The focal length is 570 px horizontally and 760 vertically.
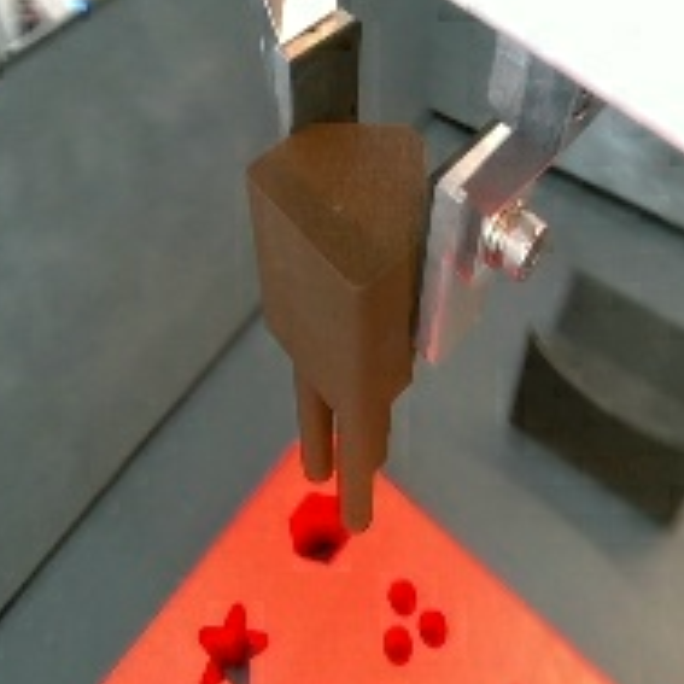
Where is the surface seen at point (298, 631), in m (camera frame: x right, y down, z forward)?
(-0.023, 0.117, 0.299)

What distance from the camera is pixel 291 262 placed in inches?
5.23

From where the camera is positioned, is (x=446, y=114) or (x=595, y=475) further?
(x=446, y=114)

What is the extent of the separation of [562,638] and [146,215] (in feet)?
1.192

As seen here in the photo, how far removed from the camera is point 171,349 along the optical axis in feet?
1.430

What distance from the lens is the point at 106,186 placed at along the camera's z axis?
1.368 ft

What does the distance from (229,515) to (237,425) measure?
0.188 feet

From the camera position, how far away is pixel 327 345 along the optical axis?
0.448 ft

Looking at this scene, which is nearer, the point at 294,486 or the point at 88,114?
the point at 294,486

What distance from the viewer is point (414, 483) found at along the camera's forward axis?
398 millimetres

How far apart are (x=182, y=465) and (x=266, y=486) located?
0.099m

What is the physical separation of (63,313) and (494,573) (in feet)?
1.052

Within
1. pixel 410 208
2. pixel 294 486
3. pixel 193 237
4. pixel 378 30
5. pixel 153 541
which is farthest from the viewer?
pixel 378 30

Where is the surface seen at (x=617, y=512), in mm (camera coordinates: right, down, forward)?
(187, 87, 380)

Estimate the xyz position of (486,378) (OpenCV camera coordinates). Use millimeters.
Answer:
(113, 21, 441)

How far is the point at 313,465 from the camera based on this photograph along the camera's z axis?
19.5 cm

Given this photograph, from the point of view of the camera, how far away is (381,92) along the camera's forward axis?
1.878 feet

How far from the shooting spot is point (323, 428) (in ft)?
0.610

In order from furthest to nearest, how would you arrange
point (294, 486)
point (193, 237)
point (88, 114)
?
point (193, 237)
point (88, 114)
point (294, 486)

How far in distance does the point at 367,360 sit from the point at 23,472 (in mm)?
333

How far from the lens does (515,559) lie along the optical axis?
36.6 centimetres

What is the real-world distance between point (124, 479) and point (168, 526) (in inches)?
1.87

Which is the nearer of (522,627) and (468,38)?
(522,627)
